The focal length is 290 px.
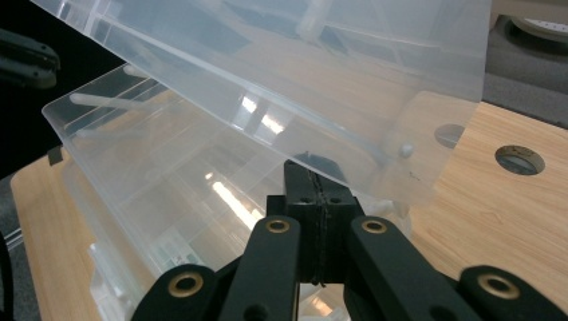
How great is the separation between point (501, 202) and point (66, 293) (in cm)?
49.4

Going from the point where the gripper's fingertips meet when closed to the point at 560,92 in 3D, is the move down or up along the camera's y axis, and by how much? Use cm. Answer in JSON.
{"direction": "up", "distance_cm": 29.7}

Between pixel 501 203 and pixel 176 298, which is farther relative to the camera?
pixel 501 203

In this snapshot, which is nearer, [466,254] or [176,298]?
[176,298]

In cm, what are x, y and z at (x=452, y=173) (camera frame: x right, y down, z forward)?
(20.6, 1.6, 35.3)

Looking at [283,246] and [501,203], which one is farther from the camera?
[501,203]

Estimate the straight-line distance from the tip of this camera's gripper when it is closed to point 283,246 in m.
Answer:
0.05

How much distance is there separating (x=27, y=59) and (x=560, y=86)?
5.841 ft

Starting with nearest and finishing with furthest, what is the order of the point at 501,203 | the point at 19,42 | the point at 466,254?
the point at 19,42 → the point at 466,254 → the point at 501,203

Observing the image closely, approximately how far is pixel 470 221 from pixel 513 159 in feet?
0.38

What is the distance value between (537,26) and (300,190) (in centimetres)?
190.2

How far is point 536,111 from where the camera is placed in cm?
120.3

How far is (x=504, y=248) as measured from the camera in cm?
28.6

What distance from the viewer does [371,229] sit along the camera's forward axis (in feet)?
0.24

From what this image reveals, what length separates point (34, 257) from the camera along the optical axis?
362 millimetres

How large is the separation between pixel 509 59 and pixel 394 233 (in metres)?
1.84

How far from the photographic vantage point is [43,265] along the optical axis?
1.154 ft

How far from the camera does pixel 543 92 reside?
4.141 ft

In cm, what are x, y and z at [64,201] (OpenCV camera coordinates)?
(-31.8, 6.0, 42.0)

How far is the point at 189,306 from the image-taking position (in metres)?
0.05

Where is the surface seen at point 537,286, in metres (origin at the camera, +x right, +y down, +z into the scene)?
(0.228, 0.114, 0.259)

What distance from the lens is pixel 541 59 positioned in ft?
4.61

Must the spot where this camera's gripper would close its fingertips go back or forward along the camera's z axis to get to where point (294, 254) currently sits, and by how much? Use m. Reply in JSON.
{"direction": "back", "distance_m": 0.049}

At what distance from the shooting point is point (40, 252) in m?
0.36

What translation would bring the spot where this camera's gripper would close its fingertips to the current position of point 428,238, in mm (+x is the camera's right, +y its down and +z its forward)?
(143, 76, 192)

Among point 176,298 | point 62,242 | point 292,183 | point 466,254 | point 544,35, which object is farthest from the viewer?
point 544,35

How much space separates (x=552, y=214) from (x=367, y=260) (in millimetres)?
356
